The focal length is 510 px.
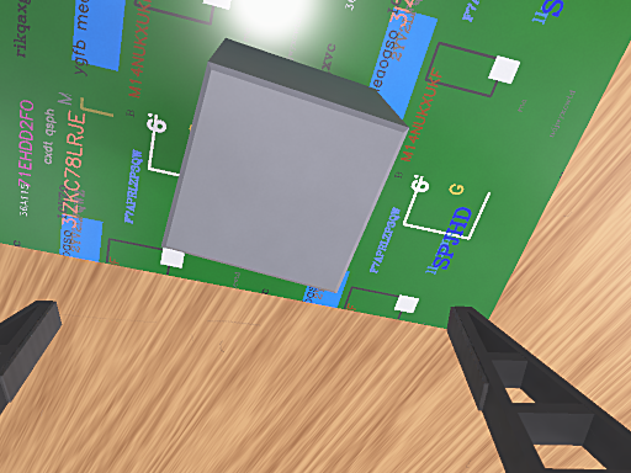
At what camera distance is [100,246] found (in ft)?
0.645

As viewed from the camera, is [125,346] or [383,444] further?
[383,444]

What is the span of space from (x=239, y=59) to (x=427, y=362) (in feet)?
0.591

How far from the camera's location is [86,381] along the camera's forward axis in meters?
0.249

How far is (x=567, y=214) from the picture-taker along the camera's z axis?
22.5cm

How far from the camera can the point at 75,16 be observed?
0.158 m

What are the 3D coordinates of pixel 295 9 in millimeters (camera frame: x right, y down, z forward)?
(-7, -73, 163)

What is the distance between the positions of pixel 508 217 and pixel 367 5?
0.317 feet

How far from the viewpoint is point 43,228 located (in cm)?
19.1

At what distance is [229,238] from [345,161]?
38mm

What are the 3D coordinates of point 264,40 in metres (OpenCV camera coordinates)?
(-0.017, -0.065, 0.166)

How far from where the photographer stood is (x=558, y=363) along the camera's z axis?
26.4 centimetres

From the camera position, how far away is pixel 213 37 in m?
0.165

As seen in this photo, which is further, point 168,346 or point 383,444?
point 383,444

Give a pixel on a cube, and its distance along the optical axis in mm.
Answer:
(281, 168), 132 mm

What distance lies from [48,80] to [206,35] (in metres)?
0.056

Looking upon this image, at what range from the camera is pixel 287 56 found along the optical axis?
16.9 centimetres

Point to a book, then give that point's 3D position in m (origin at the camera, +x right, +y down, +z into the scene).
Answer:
(131, 27), at (-0.059, -0.067, 0.161)
